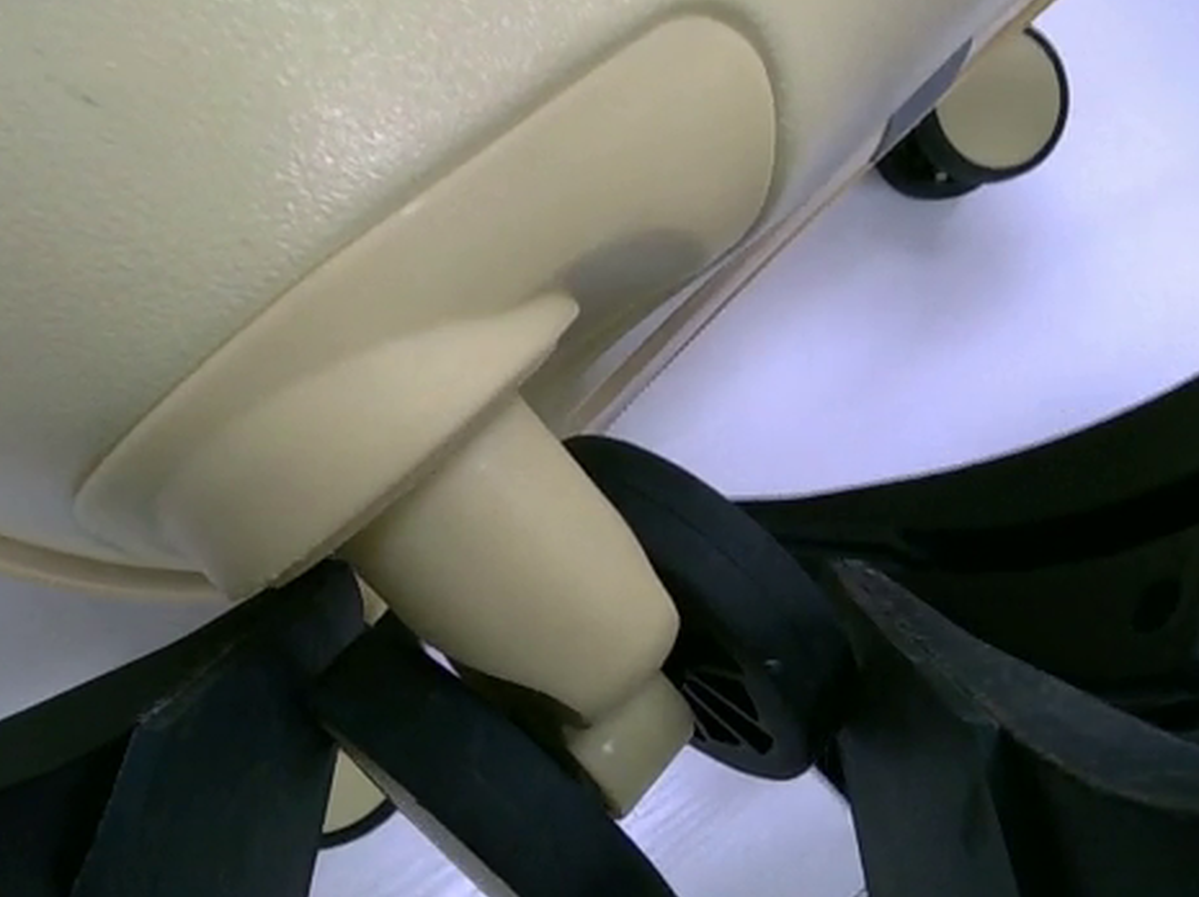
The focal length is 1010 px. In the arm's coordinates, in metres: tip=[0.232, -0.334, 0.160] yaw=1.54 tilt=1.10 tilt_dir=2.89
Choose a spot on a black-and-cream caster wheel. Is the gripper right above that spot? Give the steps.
Black-and-cream caster wheel: pixel (761, 661)
Going straight down, the gripper lands at: (589, 577)
Error right in the picture ~ 0.010 m
Error up in the picture ~ -0.012 m
Picture right, in the arm's axes = (cos(yaw), sin(yaw)) = (cos(1.54), sin(1.54)) = (0.031, 1.000)
Picture up, in the arm's axes = (-sin(yaw), cos(yaw)) = (-1.000, 0.031)
Move = error right * picture right + error up * picture up = 0.010 * (0.031, 1.000) + (-0.012) * (-1.000, 0.031) = (0.012, 0.010) m
Target = tip + move = (0.232, -0.334) + (0.012, 0.010) = (0.244, -0.324) m
Length of the move = sqrt(0.012**2 + 0.010**2) = 0.016 m
Lined up (within 0.02 m)? 0.016 < 0.02, so yes
